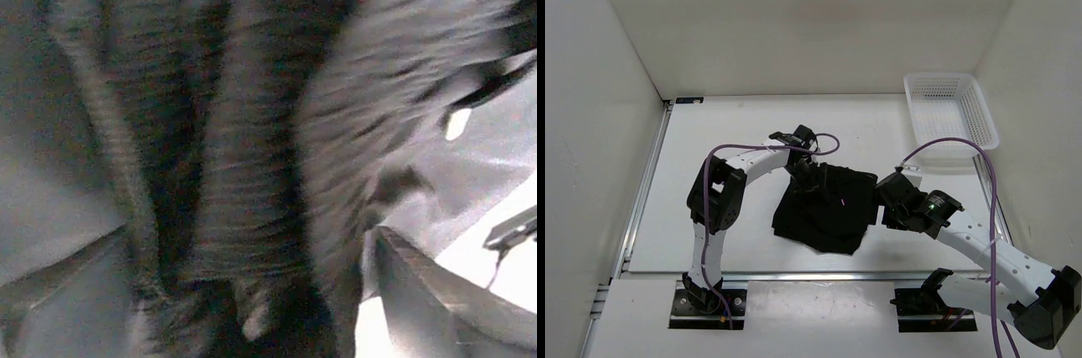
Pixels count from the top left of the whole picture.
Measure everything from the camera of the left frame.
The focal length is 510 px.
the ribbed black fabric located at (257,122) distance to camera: 12 centimeters.
